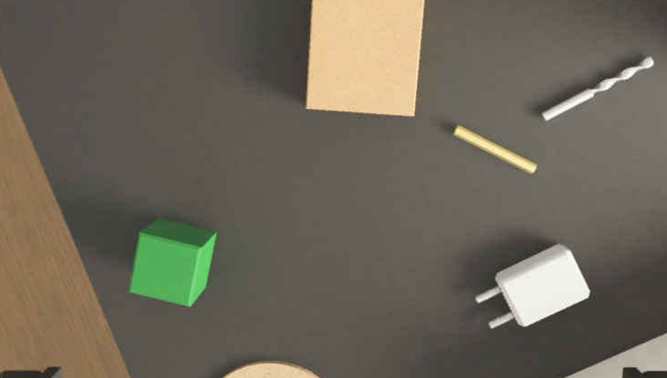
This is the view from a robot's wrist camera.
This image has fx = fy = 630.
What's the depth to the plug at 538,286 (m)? approx. 0.381 m
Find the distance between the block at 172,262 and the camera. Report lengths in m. approx. 0.371 m
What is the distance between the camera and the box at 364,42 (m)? approx. 0.356 m
